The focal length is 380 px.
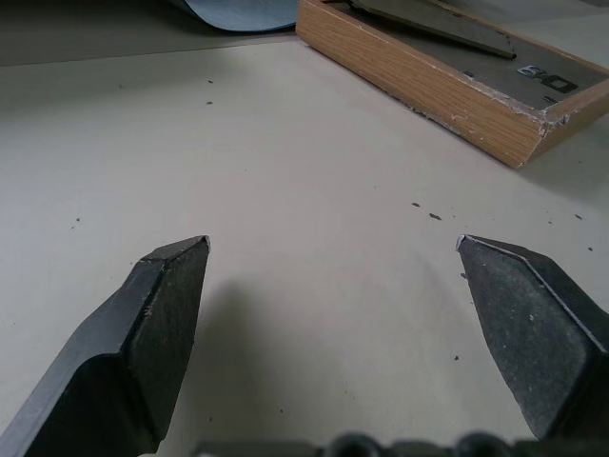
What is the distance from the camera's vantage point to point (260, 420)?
88 millimetres

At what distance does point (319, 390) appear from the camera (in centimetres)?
9.5

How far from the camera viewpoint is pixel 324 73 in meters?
0.232

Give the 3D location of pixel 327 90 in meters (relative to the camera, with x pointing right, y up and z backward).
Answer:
(0.014, 0.081, -0.217)

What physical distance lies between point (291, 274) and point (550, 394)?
74 millimetres

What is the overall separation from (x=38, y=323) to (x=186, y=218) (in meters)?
0.052

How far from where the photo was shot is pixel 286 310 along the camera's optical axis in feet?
0.363

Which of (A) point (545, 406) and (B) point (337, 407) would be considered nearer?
(A) point (545, 406)

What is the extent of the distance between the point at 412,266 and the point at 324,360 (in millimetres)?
49

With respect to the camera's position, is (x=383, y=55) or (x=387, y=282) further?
(x=383, y=55)

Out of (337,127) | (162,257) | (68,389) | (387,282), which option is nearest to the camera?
(68,389)

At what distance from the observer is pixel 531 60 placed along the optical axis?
0.784 feet

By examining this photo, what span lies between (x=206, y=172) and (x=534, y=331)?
0.391ft

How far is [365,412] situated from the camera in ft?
0.305

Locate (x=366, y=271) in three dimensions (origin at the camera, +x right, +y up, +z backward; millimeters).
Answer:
(21, -14, -125)

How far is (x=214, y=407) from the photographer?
0.288 feet

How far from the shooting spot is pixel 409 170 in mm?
175

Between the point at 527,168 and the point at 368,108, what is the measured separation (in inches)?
3.52

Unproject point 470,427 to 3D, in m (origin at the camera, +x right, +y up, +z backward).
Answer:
(0.042, -0.050, -0.094)

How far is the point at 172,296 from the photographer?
7.6 centimetres

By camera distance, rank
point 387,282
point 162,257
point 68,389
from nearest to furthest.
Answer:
point 68,389 < point 162,257 < point 387,282

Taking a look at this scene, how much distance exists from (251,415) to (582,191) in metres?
0.190

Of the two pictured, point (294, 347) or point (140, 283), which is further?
point (294, 347)
